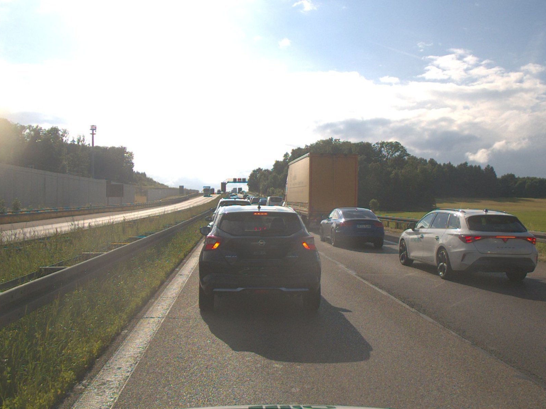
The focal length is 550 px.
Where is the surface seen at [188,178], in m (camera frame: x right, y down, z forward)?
(-1.16, -0.34, 7.56)

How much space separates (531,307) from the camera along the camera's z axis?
28.1ft

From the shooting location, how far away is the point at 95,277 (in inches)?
303

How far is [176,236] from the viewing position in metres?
18.2

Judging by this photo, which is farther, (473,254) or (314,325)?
(473,254)

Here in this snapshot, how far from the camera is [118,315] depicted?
712 centimetres

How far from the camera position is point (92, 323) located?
6243 millimetres

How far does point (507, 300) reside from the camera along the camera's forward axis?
9057 millimetres

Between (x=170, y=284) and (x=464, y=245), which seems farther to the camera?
(x=464, y=245)

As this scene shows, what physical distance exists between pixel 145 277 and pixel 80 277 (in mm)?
2578

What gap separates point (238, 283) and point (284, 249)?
0.75 metres

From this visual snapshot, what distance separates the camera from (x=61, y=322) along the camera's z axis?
547cm

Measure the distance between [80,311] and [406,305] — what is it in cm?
473

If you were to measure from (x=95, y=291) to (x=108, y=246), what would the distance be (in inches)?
123

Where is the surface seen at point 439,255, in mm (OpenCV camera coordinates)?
(3647, 1071, 12132)

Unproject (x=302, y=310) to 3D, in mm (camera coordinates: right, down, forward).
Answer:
(417, 1428, 7772)

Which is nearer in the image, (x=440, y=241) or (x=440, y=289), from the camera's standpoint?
(x=440, y=289)

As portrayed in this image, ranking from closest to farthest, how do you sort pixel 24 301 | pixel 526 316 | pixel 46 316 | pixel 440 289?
pixel 24 301 → pixel 46 316 → pixel 526 316 → pixel 440 289

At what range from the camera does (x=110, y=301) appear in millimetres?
6899

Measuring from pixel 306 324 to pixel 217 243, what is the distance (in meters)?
1.61

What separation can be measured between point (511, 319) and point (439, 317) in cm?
95

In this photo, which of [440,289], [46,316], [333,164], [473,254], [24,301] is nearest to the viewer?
[24,301]

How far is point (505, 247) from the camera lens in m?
10.8
